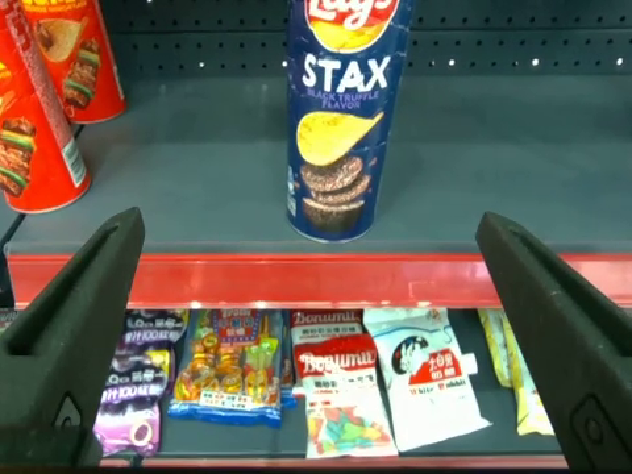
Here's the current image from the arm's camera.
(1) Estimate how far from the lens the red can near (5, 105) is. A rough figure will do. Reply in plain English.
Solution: From where the picture was taken, the red can near (5, 105) is about 0.27 metres away.
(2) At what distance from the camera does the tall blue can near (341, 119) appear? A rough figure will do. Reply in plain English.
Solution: The range from the camera to the tall blue can near (341, 119) is 0.24 metres.
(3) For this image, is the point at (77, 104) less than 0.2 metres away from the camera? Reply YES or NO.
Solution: NO
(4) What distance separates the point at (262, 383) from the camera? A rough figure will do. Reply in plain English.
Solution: The z-distance from the camera to the point at (262, 383) is 0.62 metres.
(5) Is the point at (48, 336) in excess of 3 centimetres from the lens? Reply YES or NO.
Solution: YES
